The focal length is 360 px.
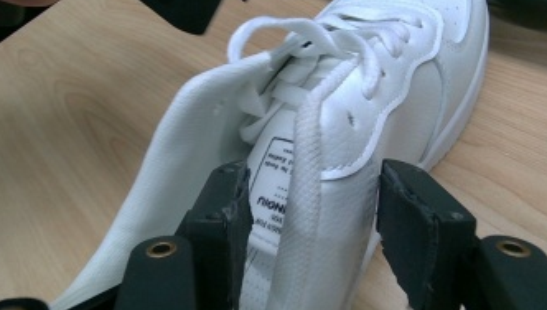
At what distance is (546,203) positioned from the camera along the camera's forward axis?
16.0 centimetres

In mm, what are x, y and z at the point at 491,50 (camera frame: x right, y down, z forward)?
(136, -65, 219)

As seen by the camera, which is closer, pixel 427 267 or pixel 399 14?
pixel 427 267

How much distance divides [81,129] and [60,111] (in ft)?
0.131

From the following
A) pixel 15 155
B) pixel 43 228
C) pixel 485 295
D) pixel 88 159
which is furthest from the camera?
pixel 15 155

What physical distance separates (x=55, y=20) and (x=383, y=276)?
17.05 inches

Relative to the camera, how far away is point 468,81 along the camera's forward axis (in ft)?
0.563

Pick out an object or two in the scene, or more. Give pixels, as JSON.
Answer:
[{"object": "loose lace", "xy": [305, 195]}]

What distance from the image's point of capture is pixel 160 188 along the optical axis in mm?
122

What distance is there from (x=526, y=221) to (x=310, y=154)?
0.123 m

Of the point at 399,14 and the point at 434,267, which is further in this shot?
the point at 399,14

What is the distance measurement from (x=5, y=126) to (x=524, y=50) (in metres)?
0.401

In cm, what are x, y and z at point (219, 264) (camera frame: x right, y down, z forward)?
(-1.0, 2.1, 6.9)

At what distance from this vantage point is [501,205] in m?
0.166

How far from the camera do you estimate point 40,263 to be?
0.225 m

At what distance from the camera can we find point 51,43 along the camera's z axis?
0.381 m

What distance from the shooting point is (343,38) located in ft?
0.448

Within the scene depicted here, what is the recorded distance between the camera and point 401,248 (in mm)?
81
